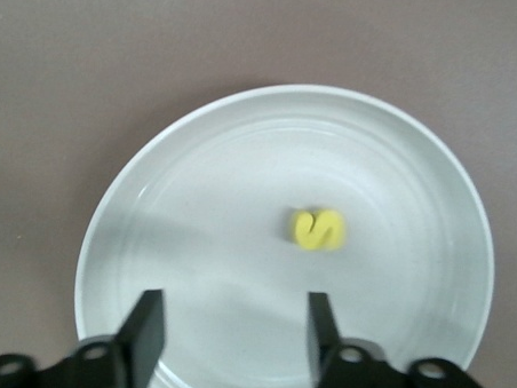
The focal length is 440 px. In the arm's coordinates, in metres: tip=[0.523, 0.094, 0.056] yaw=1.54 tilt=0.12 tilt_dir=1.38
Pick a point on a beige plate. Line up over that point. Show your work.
Beige plate: at (391, 165)
Spot straight below the gripper: (231, 261)
Error right in the picture: about 0.080 m
Error up in the picture: about 0.047 m
Picture right, in the arm's axes = (cos(yaw), sin(yaw)) = (cos(1.54), sin(1.54)) = (0.031, 1.000)
Picture up, in the arm's axes = (-sin(yaw), cos(yaw)) = (-1.000, 0.031)
Move = error right * picture right + error up * picture up = 0.080 * (0.031, 1.000) + 0.047 * (-1.000, 0.031) = (-0.045, 0.081) m
New position = tip + move = (0.523, 0.094) + (-0.045, 0.081) = (0.478, 0.175) m
Length of the move = sqrt((-0.045)^2 + 0.081^2) = 0.093 m
Lined up already (within 0.02 m)? 0.093 >= 0.02, so no
